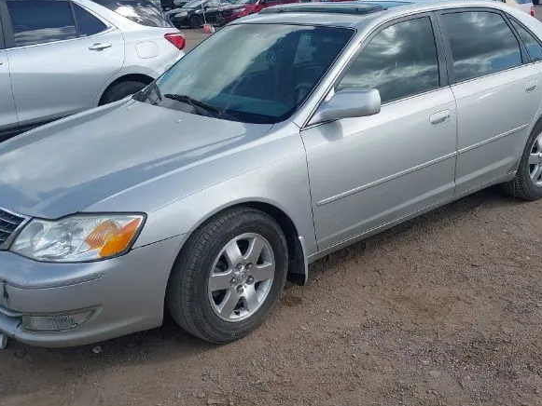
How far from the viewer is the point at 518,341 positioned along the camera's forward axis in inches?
124

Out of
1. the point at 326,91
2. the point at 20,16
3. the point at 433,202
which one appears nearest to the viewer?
the point at 326,91

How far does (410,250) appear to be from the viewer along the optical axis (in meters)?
4.22

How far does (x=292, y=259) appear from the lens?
11.4 feet

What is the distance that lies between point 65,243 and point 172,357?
2.67 ft

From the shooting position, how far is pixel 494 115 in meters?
4.25

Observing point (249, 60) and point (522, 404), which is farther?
point (249, 60)

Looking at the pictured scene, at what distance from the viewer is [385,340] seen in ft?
10.6

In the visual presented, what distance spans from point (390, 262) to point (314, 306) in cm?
75

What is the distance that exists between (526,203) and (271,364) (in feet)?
9.30

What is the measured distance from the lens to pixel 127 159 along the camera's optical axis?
3177mm

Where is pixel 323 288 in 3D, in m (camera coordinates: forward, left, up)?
(3.78, -0.32, -0.51)

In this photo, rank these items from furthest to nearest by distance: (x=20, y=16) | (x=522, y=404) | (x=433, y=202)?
1. (x=20, y=16)
2. (x=433, y=202)
3. (x=522, y=404)

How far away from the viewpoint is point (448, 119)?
156 inches

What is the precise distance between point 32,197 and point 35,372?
86cm

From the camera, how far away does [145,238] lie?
280 centimetres

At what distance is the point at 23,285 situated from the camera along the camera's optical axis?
2.76 m

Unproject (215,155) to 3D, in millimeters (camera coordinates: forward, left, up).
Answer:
(3106, 277, 240)

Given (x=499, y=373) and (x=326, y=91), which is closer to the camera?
(x=499, y=373)

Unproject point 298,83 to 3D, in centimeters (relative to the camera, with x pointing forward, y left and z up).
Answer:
(358, -16, 69)

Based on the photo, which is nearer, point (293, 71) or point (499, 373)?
point (499, 373)

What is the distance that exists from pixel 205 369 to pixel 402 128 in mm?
1790

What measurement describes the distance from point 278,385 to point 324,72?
5.65 ft
